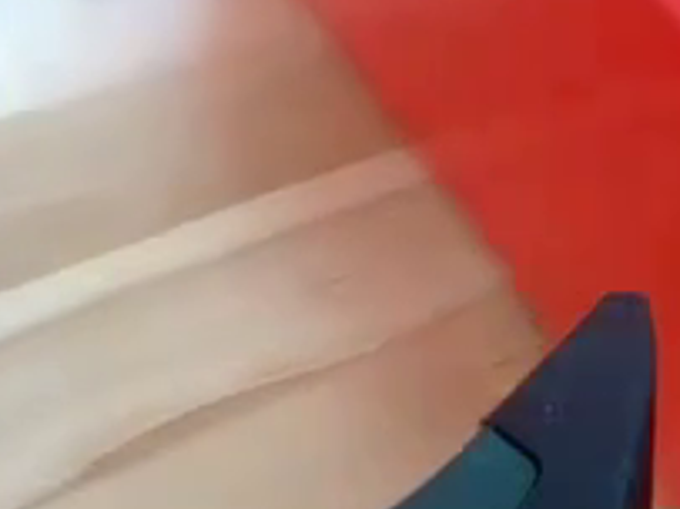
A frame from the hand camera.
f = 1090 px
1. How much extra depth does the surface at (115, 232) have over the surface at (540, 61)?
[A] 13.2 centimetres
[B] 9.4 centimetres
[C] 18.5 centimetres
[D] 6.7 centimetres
[D] 6.7 centimetres
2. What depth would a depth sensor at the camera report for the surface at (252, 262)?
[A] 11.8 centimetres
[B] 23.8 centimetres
[B] 23.8 centimetres
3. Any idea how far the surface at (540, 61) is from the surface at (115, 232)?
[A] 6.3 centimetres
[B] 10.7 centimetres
[B] 10.7 centimetres
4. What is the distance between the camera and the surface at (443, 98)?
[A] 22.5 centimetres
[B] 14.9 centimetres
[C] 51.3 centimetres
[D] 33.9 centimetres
[A] 22.5 centimetres
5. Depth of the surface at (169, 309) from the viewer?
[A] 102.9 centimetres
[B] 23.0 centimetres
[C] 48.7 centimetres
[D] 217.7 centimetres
[B] 23.0 centimetres
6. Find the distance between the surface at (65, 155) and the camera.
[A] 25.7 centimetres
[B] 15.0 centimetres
[A] 25.7 centimetres
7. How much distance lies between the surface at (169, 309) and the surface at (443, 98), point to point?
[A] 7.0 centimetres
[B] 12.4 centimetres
[A] 7.0 centimetres
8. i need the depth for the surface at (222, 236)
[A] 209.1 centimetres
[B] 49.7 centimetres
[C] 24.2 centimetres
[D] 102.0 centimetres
[C] 24.2 centimetres
